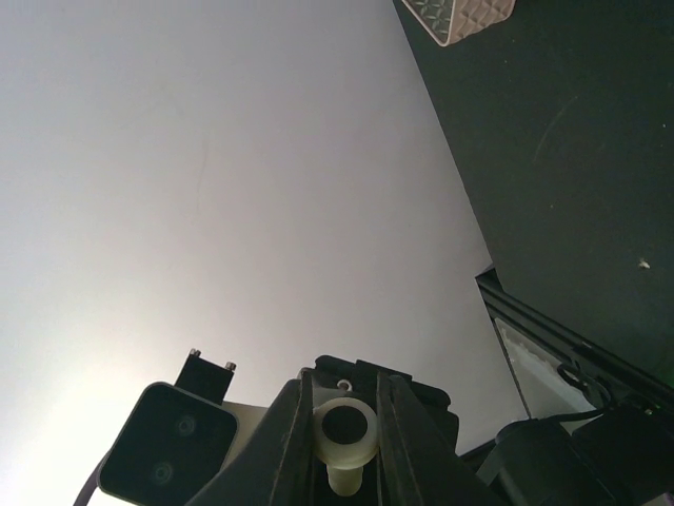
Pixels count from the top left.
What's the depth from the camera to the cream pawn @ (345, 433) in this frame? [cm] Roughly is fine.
8
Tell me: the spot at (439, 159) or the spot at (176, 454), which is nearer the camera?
spot at (176, 454)
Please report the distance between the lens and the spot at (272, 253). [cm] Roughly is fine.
57
